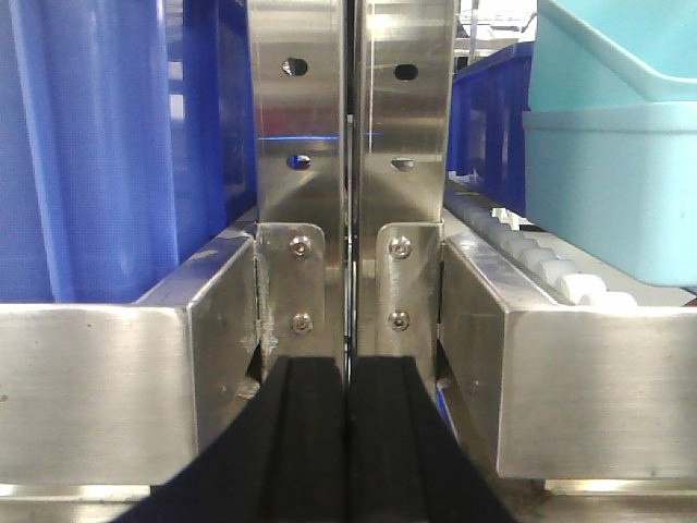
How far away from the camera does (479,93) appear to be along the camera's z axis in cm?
63.4

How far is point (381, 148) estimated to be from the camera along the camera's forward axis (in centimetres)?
29.3

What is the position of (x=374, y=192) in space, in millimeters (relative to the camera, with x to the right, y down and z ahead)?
(21, -25, 301)

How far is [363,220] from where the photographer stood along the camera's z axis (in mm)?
309

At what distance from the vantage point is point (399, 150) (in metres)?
0.29

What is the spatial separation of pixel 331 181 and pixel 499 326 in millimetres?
128

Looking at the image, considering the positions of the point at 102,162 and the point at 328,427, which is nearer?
the point at 328,427

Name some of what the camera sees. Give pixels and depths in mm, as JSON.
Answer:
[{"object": "twin steel uprights", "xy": [349, 165], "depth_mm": 295}]

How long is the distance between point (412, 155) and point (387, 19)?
0.232ft

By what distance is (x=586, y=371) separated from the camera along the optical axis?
0.20 m

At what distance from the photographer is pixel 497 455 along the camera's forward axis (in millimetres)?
202

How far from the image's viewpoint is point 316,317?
12.54 inches

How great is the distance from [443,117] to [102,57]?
0.543ft

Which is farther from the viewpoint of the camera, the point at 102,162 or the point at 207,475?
the point at 102,162

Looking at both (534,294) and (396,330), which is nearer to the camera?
(534,294)

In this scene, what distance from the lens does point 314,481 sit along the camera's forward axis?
0.245ft

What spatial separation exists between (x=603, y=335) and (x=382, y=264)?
0.14 m

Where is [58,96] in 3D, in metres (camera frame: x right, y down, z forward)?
(-0.106, -0.053, 0.207)
